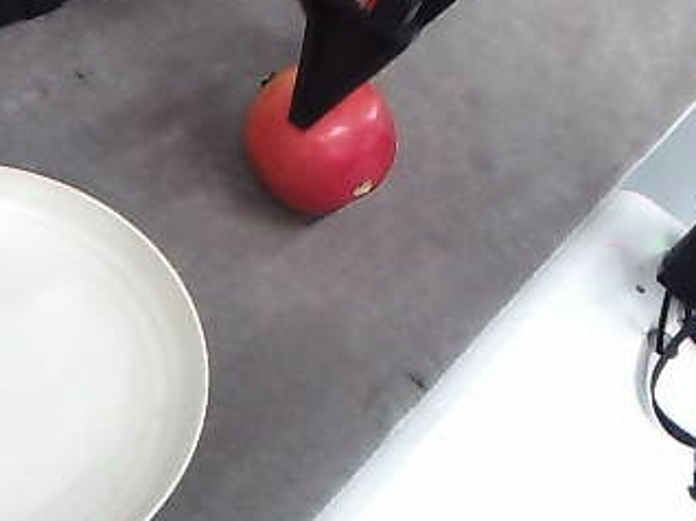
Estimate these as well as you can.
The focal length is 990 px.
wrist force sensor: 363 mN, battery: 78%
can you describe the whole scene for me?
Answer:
a black gripper is reaching down to a round red fruit on a grey surface. part of a round white dish shows at the left, and there's a bright white area at the lower right. some black items, including what look like cables or straps, sit at the right edge.
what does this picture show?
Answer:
a black gripper at a shiny red fruit on a grey surface, with a white dish nearby.
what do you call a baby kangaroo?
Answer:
a joey
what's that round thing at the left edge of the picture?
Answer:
it's a white plate or shallow dish, partly cut off by the edge.
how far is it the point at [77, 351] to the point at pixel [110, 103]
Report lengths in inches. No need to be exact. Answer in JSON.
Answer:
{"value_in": 6}
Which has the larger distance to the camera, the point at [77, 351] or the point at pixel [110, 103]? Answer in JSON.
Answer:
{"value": "point at pixel [110, 103]"}
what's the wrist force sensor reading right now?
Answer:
it's reading 363 mN.
